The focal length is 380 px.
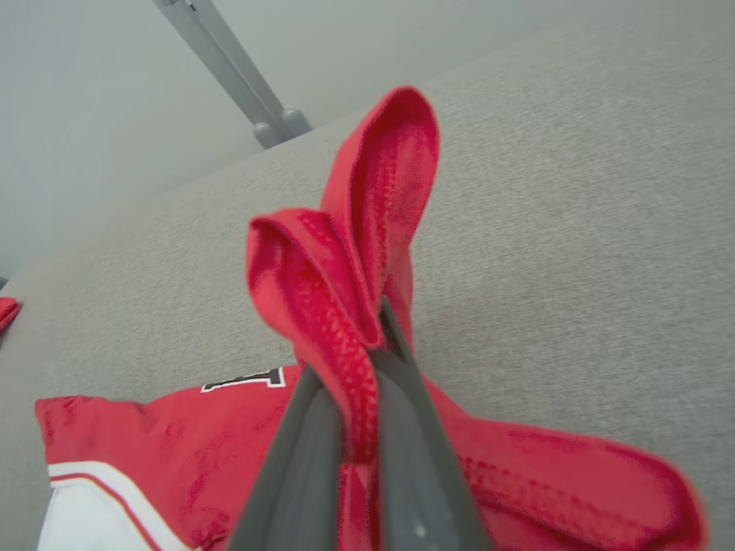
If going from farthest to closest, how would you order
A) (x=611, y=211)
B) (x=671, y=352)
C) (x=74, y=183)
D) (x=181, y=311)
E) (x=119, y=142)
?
(x=74, y=183) → (x=119, y=142) → (x=181, y=311) → (x=611, y=211) → (x=671, y=352)

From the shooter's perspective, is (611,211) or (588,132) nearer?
(611,211)

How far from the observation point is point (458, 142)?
29.7 centimetres

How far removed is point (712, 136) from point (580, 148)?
68 millimetres

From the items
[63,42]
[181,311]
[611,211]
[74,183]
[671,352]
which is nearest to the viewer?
[671,352]

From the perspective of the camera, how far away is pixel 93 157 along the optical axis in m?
0.77

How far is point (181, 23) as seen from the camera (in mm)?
577

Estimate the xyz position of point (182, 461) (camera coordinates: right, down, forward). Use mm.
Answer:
(-115, 116, 226)

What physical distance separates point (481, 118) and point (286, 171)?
0.617 ft

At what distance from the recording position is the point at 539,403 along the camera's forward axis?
0.19 meters

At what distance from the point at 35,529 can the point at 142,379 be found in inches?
5.89

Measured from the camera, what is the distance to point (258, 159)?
42.6 centimetres

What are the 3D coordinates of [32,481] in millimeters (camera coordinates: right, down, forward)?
(-294, 182, 305)

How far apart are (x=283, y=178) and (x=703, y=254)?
32.0 centimetres

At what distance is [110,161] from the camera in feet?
2.58

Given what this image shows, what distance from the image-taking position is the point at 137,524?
0.22m

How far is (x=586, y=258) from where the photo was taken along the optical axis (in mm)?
212

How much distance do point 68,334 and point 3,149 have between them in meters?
0.66

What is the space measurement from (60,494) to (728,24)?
593 millimetres

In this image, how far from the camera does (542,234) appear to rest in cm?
22.9

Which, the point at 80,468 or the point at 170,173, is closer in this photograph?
the point at 80,468

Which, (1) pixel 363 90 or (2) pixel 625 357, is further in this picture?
(1) pixel 363 90

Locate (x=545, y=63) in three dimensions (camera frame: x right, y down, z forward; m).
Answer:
(0.146, -0.174, 0.313)
